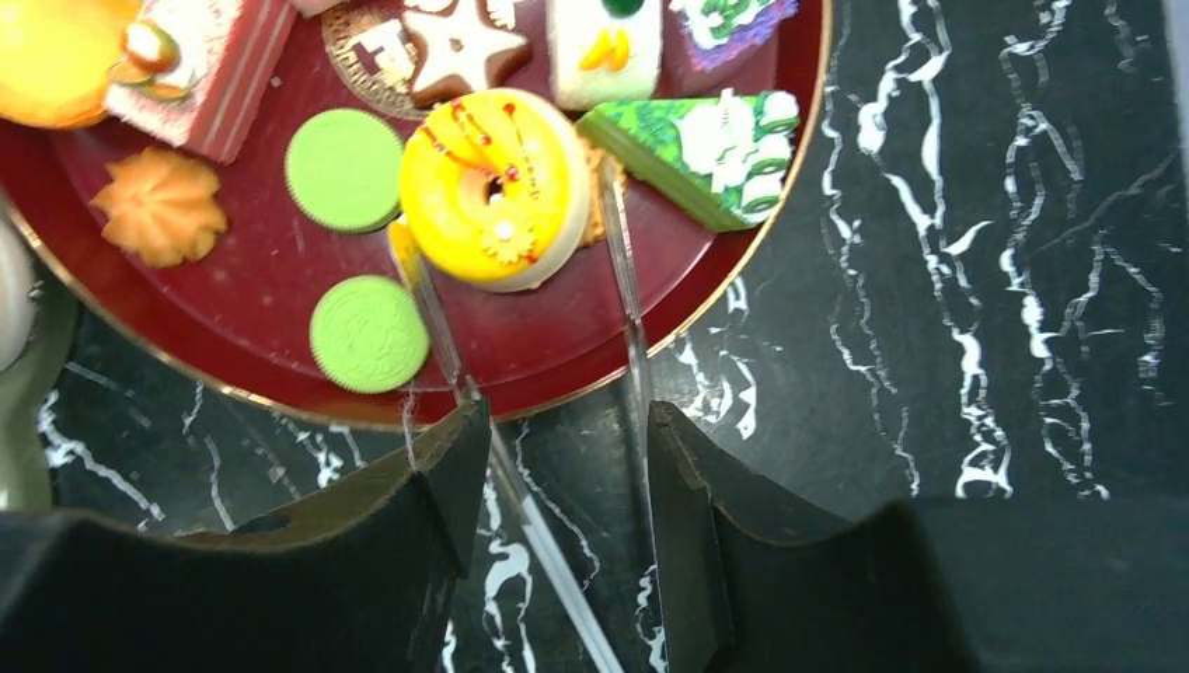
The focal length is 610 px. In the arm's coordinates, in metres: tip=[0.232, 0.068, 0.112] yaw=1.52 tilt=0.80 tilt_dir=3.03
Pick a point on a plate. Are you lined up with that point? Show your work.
Plate: pixel (216, 311)
Where the gripper would land if it went straight down: (558, 370)
Error right in the image ~ -0.131 m
Error up in the image ~ 0.023 m
Image right, in the arm's axes = (cos(yaw), sin(yaw)) = (cos(1.52), sin(1.52)) = (0.051, 0.999)
Image up, in the arm's axes = (-sin(yaw), cos(yaw)) = (-0.999, 0.051)
Move = error right * image right + error up * image up = -0.131 * (0.051, 0.999) + 0.023 * (-0.999, 0.051) = (-0.030, -0.130) m
New position = tip + move = (0.232, 0.068) + (-0.030, -0.130) = (0.202, -0.062) m
Distance to move = sqrt((-0.030)**2 + (-0.130)**2) = 0.133 m
Lined up (within 0.02 m)? 0.133 >= 0.02, so no
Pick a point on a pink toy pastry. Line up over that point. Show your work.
Pink toy pastry: pixel (212, 38)
Where the gripper would land if it went straight down: (558, 370)
Error right in the image ~ -0.109 m
Error up in the image ~ 0.111 m
Image right, in the arm's axes = (cos(yaw), sin(yaw)) = (cos(1.52), sin(1.52)) = (0.051, 0.999)
Image up, in the arm's axes = (-sin(yaw), cos(yaw)) = (-0.999, 0.051)
Move = error right * image right + error up * image up = -0.109 * (0.051, 0.999) + 0.111 * (-0.999, 0.051) = (-0.116, -0.103) m
New position = tip + move = (0.232, 0.068) + (-0.116, -0.103) = (0.116, -0.035) m
Distance to move = sqrt((-0.116)**2 + (-0.103)**2) = 0.155 m
Lined up to begin with (within 0.02 m)? 0.155 >= 0.02, so no
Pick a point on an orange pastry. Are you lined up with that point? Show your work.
Orange pastry: pixel (167, 220)
Where the gripper would land if it went straight down: (558, 370)
Error right in the image ~ -0.141 m
Error up in the image ~ 0.057 m
Image right, in the arm's axes = (cos(yaw), sin(yaw)) = (cos(1.52), sin(1.52)) = (0.051, 0.999)
Image up, in the arm's axes = (-sin(yaw), cos(yaw)) = (-0.999, 0.051)
Move = error right * image right + error up * image up = -0.141 * (0.051, 0.999) + 0.057 * (-0.999, 0.051) = (-0.064, -0.138) m
New position = tip + move = (0.232, 0.068) + (-0.064, -0.138) = (0.168, -0.070) m
Distance to move = sqrt((-0.064)**2 + (-0.138)**2) = 0.152 m
Lined up (within 0.02 m)? 0.152 >= 0.02, so no
